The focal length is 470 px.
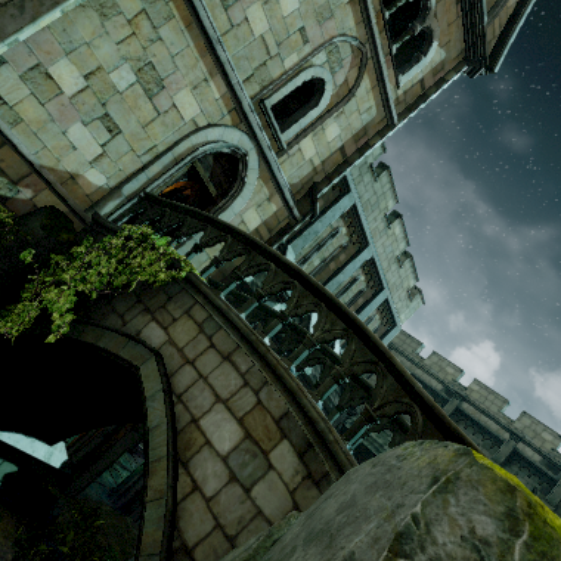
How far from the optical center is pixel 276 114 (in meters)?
18.1

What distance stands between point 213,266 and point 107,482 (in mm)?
13762

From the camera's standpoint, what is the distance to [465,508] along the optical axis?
1932 millimetres

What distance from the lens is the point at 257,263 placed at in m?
7.88

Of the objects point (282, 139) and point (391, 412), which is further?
point (282, 139)

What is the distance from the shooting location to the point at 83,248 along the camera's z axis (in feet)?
30.9

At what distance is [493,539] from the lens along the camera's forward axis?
1.80 meters

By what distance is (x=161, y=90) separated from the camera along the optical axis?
10189 millimetres

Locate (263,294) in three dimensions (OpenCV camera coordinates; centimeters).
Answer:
(-26, 22, 736)

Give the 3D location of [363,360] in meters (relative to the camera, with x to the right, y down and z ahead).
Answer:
(1.06, 1.02, 5.98)

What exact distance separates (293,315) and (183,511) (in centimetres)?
291

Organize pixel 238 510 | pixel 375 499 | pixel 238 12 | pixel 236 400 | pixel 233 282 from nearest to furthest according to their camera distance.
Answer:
pixel 375 499
pixel 238 510
pixel 236 400
pixel 233 282
pixel 238 12

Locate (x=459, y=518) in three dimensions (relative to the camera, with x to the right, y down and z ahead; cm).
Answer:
(73, 96, 190)

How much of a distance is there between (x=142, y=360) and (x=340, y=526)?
5.28 m

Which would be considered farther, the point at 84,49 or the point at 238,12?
the point at 238,12

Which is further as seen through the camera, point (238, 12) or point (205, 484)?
point (238, 12)

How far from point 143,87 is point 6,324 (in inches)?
213

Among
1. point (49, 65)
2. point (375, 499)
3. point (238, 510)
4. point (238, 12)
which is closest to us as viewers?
point (375, 499)

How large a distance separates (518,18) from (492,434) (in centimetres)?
1961

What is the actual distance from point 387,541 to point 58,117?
31.9 feet

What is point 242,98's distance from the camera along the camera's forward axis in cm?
1121

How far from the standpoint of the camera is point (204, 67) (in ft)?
34.4

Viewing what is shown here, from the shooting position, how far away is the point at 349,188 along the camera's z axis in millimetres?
18553
